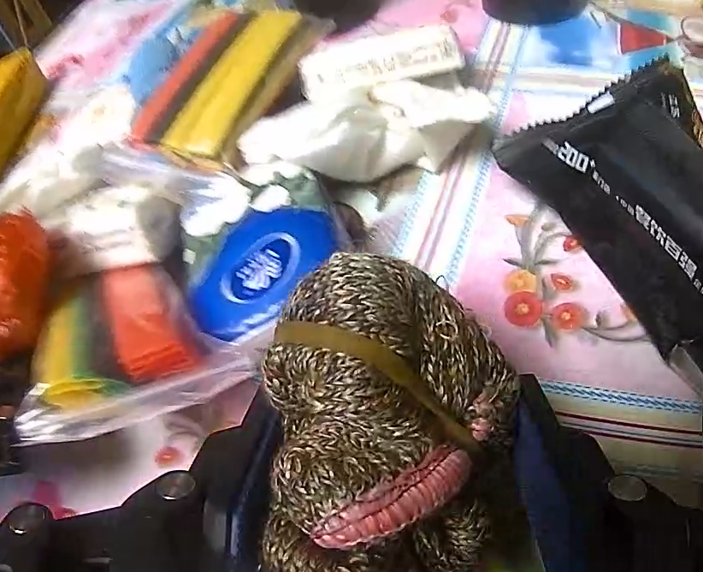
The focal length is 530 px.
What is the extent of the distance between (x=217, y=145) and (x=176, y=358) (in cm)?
8.4

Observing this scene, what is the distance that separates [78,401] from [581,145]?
157 millimetres

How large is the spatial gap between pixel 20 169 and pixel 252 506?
0.356 metres

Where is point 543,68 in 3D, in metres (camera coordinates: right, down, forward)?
(0.086, -0.097, 0.211)

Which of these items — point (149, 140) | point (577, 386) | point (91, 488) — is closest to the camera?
point (577, 386)

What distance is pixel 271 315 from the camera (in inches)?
5.98

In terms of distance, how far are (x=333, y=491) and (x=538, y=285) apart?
0.335ft

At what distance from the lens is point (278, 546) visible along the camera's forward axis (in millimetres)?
81

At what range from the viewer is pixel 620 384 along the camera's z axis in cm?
13.1

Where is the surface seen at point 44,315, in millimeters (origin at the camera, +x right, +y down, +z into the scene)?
(-104, 12, 157)

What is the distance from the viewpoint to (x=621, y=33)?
20.9 centimetres

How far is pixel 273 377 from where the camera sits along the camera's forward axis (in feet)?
0.332

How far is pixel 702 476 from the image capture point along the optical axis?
10.9 cm

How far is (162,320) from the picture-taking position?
0.480 feet

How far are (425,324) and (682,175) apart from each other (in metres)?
0.078

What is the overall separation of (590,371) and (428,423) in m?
0.070

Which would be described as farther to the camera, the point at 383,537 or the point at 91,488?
the point at 91,488

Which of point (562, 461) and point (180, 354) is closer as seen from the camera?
point (562, 461)

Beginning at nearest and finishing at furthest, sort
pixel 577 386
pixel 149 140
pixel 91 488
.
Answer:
pixel 577 386 → pixel 91 488 → pixel 149 140

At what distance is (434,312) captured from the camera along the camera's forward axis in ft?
0.348

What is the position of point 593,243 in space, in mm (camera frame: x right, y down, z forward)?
(73, -12, 146)

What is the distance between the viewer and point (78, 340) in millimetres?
141
